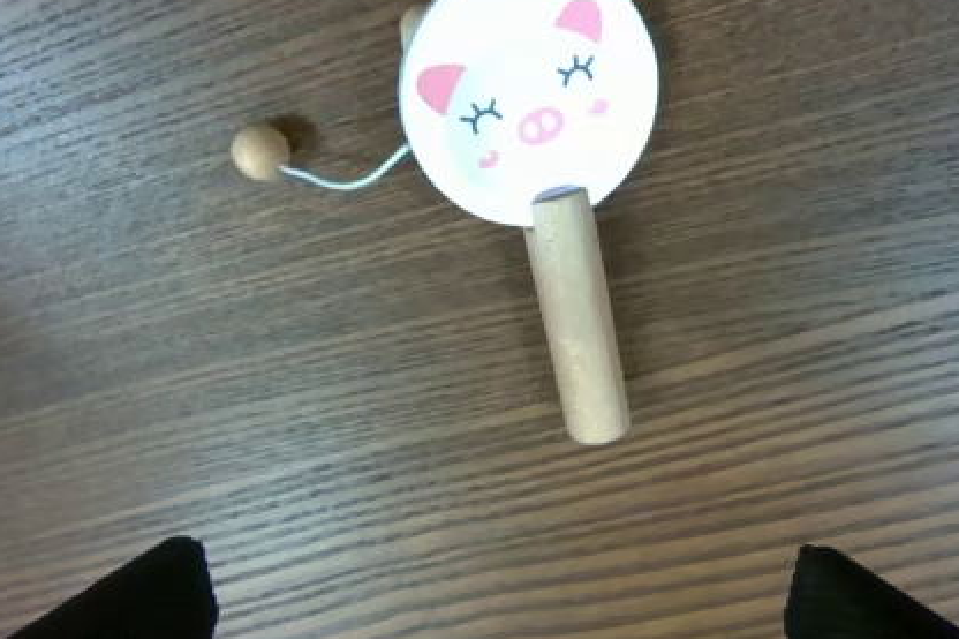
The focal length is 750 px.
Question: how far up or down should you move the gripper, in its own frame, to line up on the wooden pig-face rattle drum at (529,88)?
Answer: It's 4.9 cm up in the gripper's frame.

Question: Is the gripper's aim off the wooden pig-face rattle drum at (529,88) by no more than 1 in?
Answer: No

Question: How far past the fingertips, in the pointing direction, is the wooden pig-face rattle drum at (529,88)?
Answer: Something like 7.3 cm.

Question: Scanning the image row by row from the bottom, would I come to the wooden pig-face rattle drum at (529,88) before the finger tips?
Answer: No.

